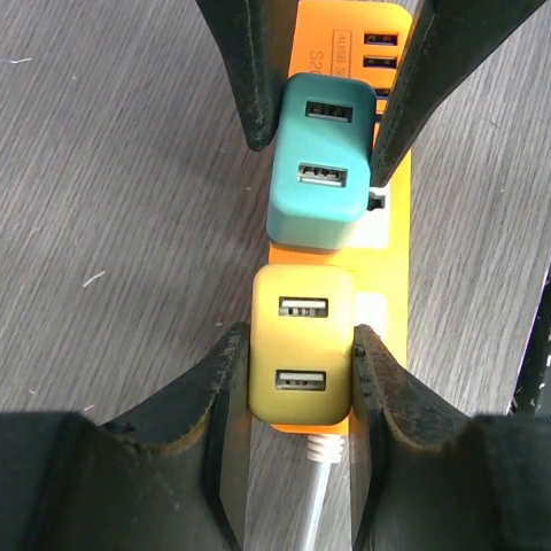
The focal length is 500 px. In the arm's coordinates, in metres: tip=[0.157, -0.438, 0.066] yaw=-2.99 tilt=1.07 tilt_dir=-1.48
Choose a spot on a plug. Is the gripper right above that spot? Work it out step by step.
Plug: pixel (300, 379)
Spot straight below the gripper: (296, 338)
Offset right in the image ≈ -0.002 m
Offset up in the image ≈ -0.012 m
Image right, in the arm's axes = (cos(yaw), sin(yaw)) = (cos(-2.99), sin(-2.99)) = (-0.989, -0.151)
Image up, in the arm's axes = (-sin(yaw), cos(yaw)) = (0.151, -0.989)
Move = offset right × image right + offset up × image up = -0.002 × (-0.989, -0.151) + (-0.012) × (0.151, -0.989) = (0.000, 0.012) m
New position = tip + move = (0.157, -0.438) + (0.000, 0.012) = (0.157, -0.426) m
Distance to move = √(0.000² + 0.012²) = 0.012 m
Lined up (within 0.02 m)? 0.012 < 0.02, so yes
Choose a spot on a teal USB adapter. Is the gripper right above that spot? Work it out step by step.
Teal USB adapter: pixel (324, 138)
Spot straight below the gripper: (296, 338)
Offset right in the image ≈ 0.004 m
Offset up in the image ≈ 0.049 m
Image right, in the arm's axes = (cos(yaw), sin(yaw)) = (cos(-2.99), sin(-2.99)) = (-0.989, -0.151)
Image up, in the arm's axes = (-sin(yaw), cos(yaw)) = (0.151, -0.989)
Move = offset right × image right + offset up × image up = 0.004 × (-0.989, -0.151) + 0.049 × (0.151, -0.989) = (0.003, -0.049) m
New position = tip + move = (0.157, -0.438) + (0.003, -0.049) = (0.160, -0.487) m
Distance to move = √(0.003² + (-0.049)²) = 0.049 m
Lined up (within 0.02 m)? 0.049 ≥ 0.02, so no
